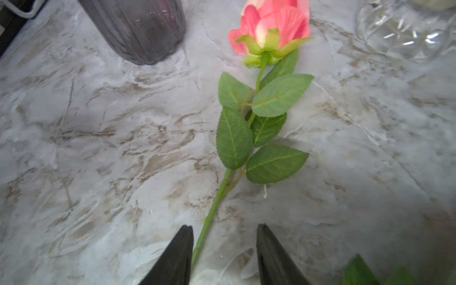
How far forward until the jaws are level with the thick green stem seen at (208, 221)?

I'd say 3.4 centimeters.

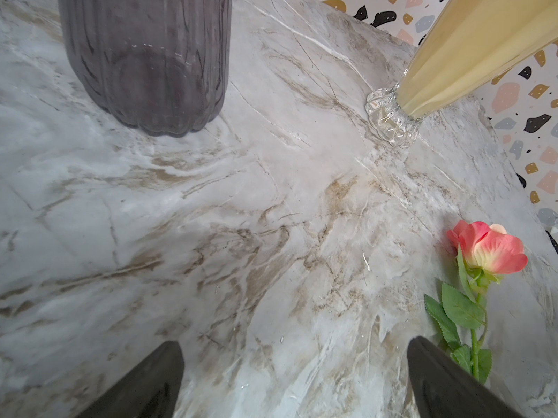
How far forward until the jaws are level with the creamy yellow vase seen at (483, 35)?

I'd say 20.2 centimeters.

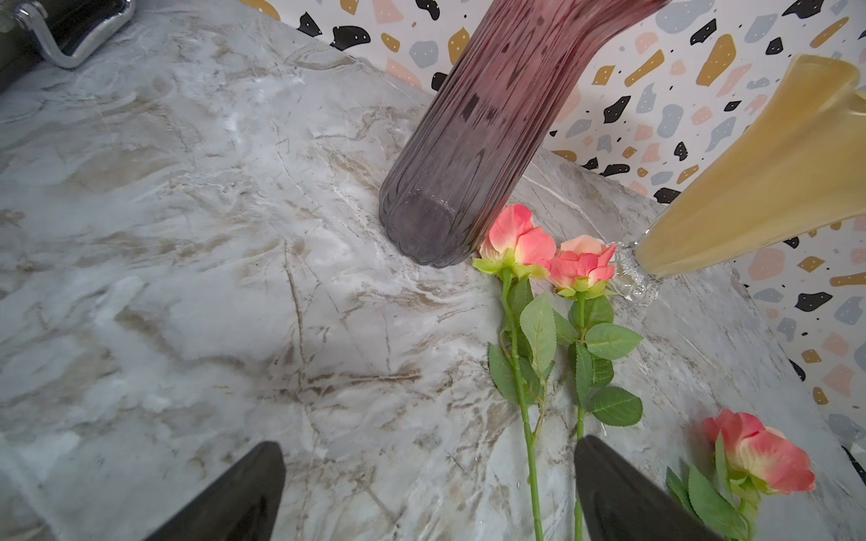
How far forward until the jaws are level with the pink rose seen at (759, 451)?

I'd say 12.4 centimeters.

